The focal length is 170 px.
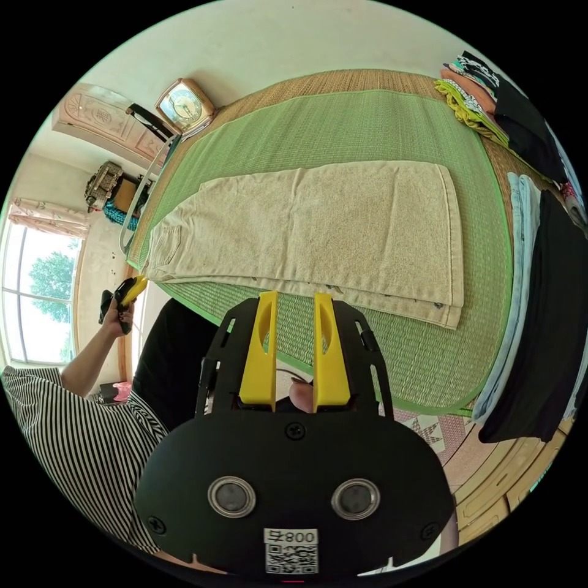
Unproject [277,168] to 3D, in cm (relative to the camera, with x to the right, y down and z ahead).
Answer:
(-2.9, -22.2, 24.1)

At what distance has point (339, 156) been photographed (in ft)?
0.647

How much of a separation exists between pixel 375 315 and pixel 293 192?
0.630ft

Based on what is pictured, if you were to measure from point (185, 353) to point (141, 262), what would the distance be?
0.449 meters

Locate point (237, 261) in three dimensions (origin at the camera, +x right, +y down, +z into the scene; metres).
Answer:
(-0.083, -0.057, 0.240)

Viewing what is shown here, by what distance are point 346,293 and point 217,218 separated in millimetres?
262

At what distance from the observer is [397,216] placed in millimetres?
158

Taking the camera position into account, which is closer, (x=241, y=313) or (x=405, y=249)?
(x=241, y=313)

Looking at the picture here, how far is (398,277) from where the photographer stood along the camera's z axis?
15.4 centimetres

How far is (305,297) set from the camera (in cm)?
19.5

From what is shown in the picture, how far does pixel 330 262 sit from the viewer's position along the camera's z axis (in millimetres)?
184

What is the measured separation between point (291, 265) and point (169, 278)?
0.294m

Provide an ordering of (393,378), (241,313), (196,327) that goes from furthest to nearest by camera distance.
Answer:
1. (196,327)
2. (393,378)
3. (241,313)

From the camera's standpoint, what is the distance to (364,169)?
0.178 meters

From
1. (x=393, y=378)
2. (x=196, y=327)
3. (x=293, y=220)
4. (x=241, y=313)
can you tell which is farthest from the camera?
(x=196, y=327)

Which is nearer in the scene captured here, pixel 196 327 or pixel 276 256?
pixel 276 256

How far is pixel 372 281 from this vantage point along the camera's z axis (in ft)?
0.539

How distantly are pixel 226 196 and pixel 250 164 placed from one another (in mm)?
84

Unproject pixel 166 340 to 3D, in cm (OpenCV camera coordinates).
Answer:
(-25.1, 7.8, 27.9)

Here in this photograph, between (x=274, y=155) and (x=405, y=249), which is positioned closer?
(x=405, y=249)

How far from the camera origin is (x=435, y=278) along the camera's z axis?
13.7 cm

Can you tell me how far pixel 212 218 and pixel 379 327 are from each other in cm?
32.6

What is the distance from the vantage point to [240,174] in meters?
0.280
